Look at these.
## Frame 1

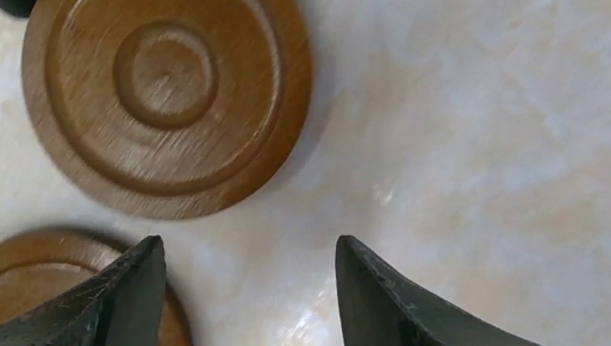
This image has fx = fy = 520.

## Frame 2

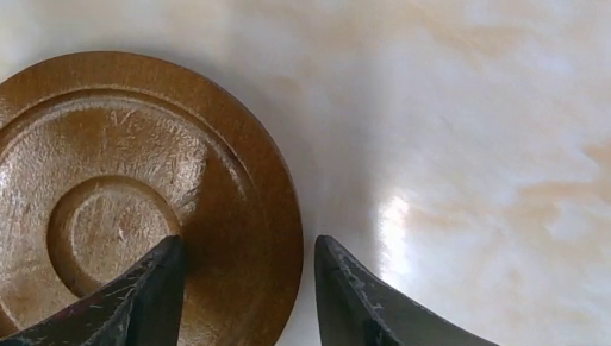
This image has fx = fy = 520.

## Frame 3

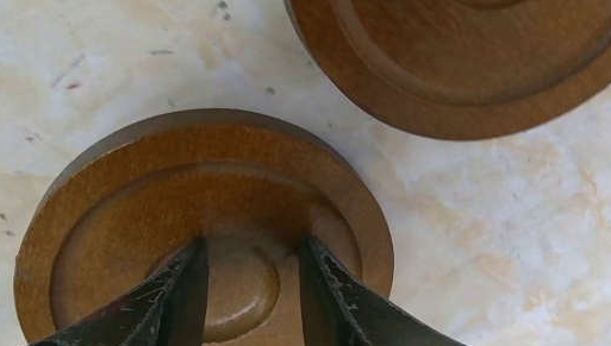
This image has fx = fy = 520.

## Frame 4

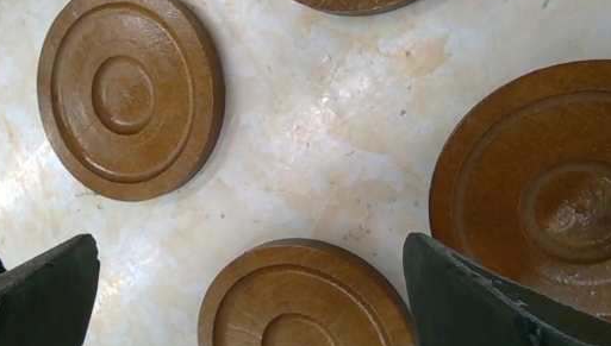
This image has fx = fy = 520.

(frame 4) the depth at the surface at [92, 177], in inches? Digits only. 11
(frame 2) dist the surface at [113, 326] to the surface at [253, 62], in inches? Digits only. 3
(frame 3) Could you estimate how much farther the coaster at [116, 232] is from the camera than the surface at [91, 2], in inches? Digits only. 1
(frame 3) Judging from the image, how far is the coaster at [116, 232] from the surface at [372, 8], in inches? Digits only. 4
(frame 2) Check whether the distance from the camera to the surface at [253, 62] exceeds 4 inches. yes
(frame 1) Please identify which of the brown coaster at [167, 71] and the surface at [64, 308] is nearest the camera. surface at [64, 308]
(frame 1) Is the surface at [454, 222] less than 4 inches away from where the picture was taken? no
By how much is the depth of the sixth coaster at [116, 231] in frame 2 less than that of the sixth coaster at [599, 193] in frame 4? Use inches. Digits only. 2
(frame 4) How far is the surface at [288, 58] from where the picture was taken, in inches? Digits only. 9
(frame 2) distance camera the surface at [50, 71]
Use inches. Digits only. 6
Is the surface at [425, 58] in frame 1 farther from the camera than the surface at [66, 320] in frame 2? yes
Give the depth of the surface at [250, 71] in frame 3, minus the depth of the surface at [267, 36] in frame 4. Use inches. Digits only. -4
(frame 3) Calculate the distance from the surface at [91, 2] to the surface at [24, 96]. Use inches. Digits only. 1
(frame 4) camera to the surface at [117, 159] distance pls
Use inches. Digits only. 10
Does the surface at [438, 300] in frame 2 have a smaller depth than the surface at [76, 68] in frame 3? no
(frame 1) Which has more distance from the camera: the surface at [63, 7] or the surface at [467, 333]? surface at [63, 7]
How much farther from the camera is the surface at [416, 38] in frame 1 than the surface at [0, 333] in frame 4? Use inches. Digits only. 4
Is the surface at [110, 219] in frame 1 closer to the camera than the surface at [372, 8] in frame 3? no
